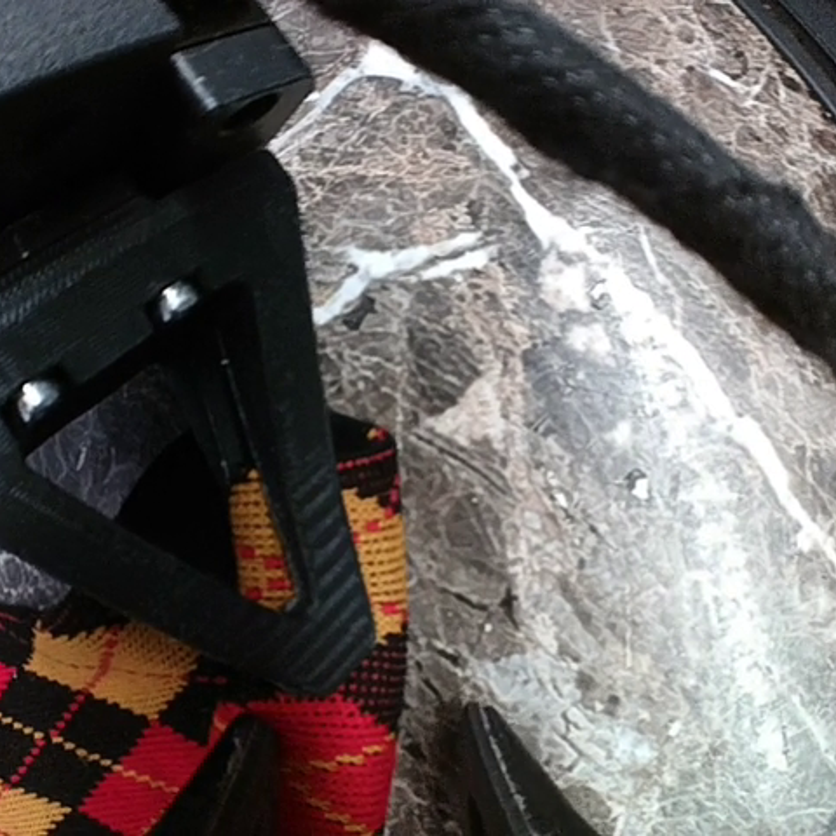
Prompt: In the wrist cam, what up/down offset separates the end effector's pointing axis from the argyle sock?
Response: down 3.1 cm

Prompt: Lateral offset, tool tip to the argyle sock?
Response: left 8.8 cm

Prompt: 4 cm forward along the gripper axis — would that still leave it short of the argyle sock? Write 1 for yes and 0 for no.
Response: 0

